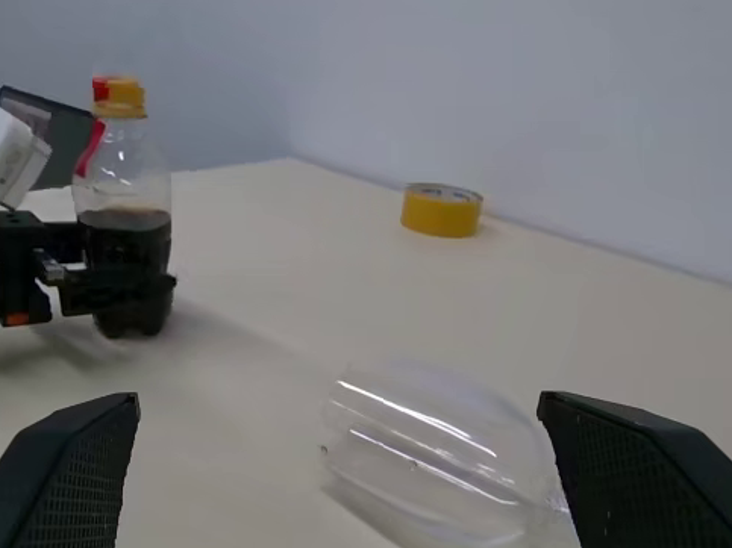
Q: Work out how far the yellow tape roll is from the camera's viewpoint. I need it in cm. Leave out the unit.
A: 63.1
Q: How wide is the orange-yellow cap, for grasping purposes? I need it in cm. Leave out the unit.
A: 3.0
Q: How far from the camera would you say the bottle @ (123,180) is? I need it in cm. Leave out the unit.
A: 36.1
Q: Can you measure the bottle @ (123,180) to the orange-yellow cap @ (120,96)? I need it in cm. Leave out the unit.
A: 5.0
